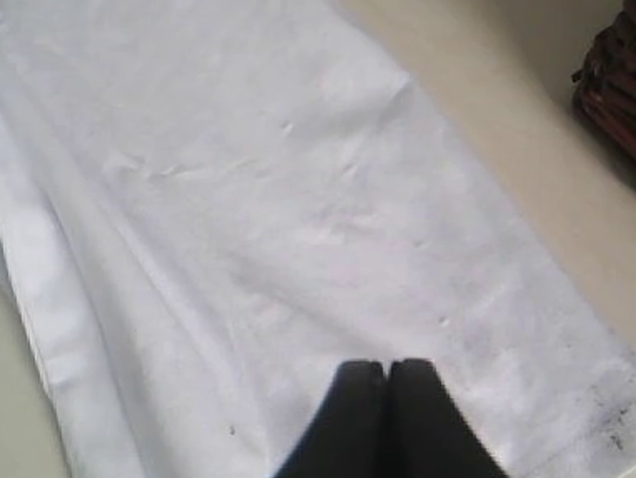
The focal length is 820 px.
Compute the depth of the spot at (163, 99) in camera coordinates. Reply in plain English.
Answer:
Relative to the camera, the spot at (163, 99) sits at a depth of 35.2cm.
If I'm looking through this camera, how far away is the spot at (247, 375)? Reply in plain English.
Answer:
In camera coordinates, the spot at (247, 375) has a depth of 32.7cm.
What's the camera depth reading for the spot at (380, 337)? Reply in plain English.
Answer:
Looking through the camera, the spot at (380, 337) is about 32.9cm away.
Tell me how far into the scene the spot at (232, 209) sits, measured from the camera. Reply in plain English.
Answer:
Along the camera's viewing axis, the spot at (232, 209) is 34.0cm out.
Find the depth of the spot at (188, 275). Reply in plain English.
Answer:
Along the camera's viewing axis, the spot at (188, 275) is 33.4cm out.
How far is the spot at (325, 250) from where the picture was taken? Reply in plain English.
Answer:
The z-distance from the camera to the spot at (325, 250) is 33.6cm.
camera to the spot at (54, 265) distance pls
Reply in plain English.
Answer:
Along the camera's viewing axis, the spot at (54, 265) is 34.1cm out.
